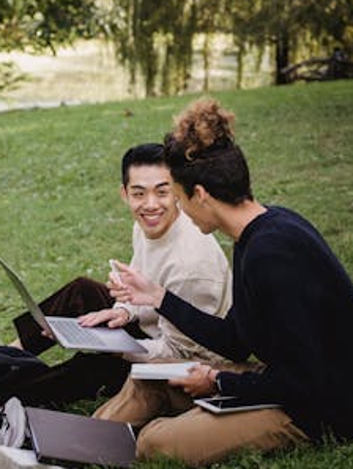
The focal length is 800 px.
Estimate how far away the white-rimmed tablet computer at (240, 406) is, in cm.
357.0
